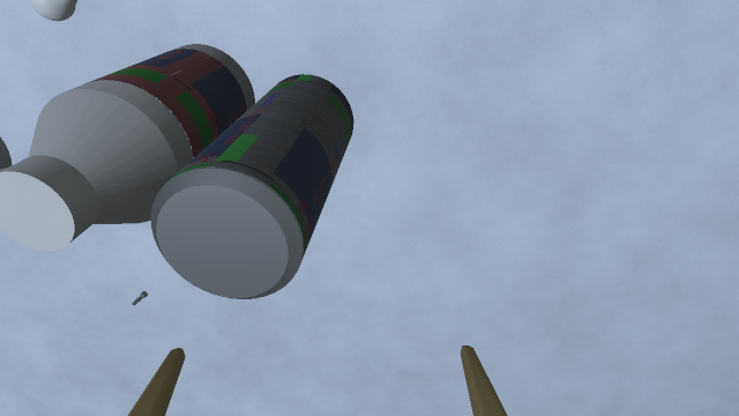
Is distance camera to the can seen at 255,192 smaller than 30 cm? Reply YES or NO. YES
Is distance camera to the bolt seen at 139,298 smaller than 60 cm? Reply YES or NO. YES
Is distance camera to the spot at pixel 42,392 smaller than 60 cm? Reply YES or NO. YES
Is distance camera to the bottle seen at 119,143 smaller than 22 cm? Reply YES or NO. YES
Is distance camera to the spot at pixel 128,229 smaller than 24 cm? Reply YES or NO. NO
Is distance camera to the spot at pixel 53,336 smaller than 19 cm? Reply YES or NO. NO
